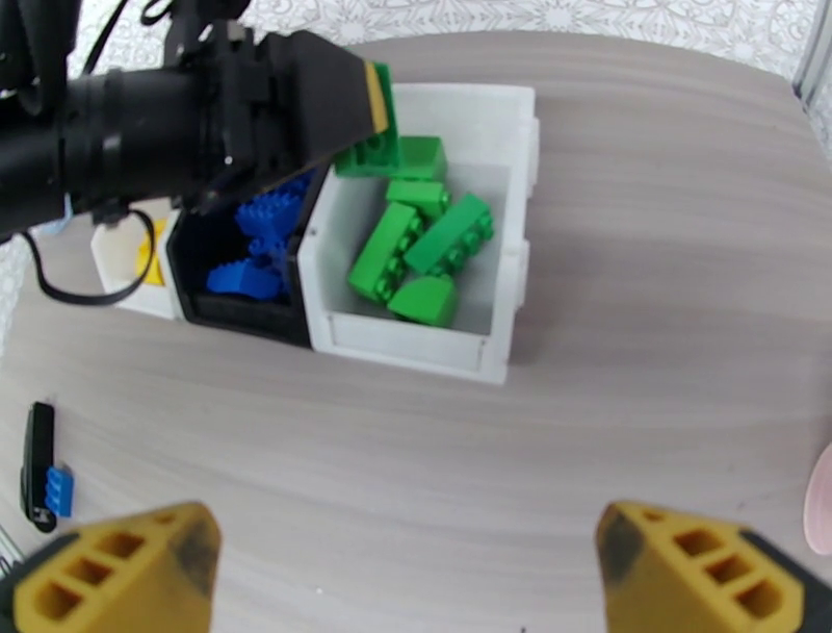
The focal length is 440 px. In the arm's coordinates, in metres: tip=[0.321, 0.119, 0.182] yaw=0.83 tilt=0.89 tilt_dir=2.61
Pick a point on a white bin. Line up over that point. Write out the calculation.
White bin: at (487, 126)
Going straight down, the gripper lands at: (488, 503)
Gap right in the picture: about 0.022 m
Gap up in the picture: about 0.240 m
Picture right, in the arm's axes = (cos(yaw), sin(yaw)) = (cos(0.83), sin(0.83)) = (0.675, 0.738)
Picture up, in the arm's axes = (-sin(yaw), cos(yaw)) = (-0.738, 0.675)
Move = gap right * picture right + gap up * picture up = 0.022 * (0.675, 0.738) + 0.240 * (-0.738, 0.675) = (-0.162, 0.178) m
Goal = tip + move = (0.321, 0.119) + (-0.162, 0.178) = (0.159, 0.297) m
Distance to move = sqrt((-0.162)^2 + 0.178^2) = 0.241 m
Lined up before the move (within 0.02 m)? 0.241 >= 0.02, so no
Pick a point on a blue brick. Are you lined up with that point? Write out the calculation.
Blue brick: at (65, 486)
Going straight down, the gripper lands at: (488, 503)
Gap right in the picture: about -0.420 m
Gap up in the picture: about -0.033 m (as if seen from straight overhead; perspective puts the point's pixel above the landing spot)
Picture right, in the arm's axes = (cos(yaw), sin(yaw)) = (cos(0.83), sin(0.83)) = (0.675, 0.738)
Picture up, in the arm's axes = (-sin(yaw), cos(yaw)) = (-0.738, 0.675)
Move = gap right * picture right + gap up * picture up = -0.420 * (0.675, 0.738) + (-0.033) * (-0.738, 0.675) = (-0.259, -0.332) m
Goal = tip + move = (0.321, 0.119) + (-0.259, -0.332) = (0.062, -0.213) m
Distance to move = sqrt((-0.259)^2 + (-0.332)^2) = 0.421 m
Lined up (within 0.02 m)? 0.421 >= 0.02, so no
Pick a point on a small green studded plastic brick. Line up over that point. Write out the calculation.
Small green studded plastic brick: at (377, 275)
Going straight down, the gripper lands at: (488, 503)
Gap right in the picture: about -0.058 m
Gap up in the picture: about 0.138 m
Picture right, in the arm's axes = (cos(yaw), sin(yaw)) = (cos(0.83), sin(0.83)) = (0.675, 0.738)
Picture up, in the arm's axes = (-sin(yaw), cos(yaw)) = (-0.738, 0.675)
Move = gap right * picture right + gap up * picture up = -0.058 * (0.675, 0.738) + 0.138 * (-0.738, 0.675) = (-0.141, 0.050) m
Goal = tip + move = (0.321, 0.119) + (-0.141, 0.050) = (0.180, 0.169) m
Distance to move = sqrt((-0.141)^2 + 0.050^2) = 0.150 m
Lined up before the move (within 0.02 m)? 0.150 >= 0.02, so no
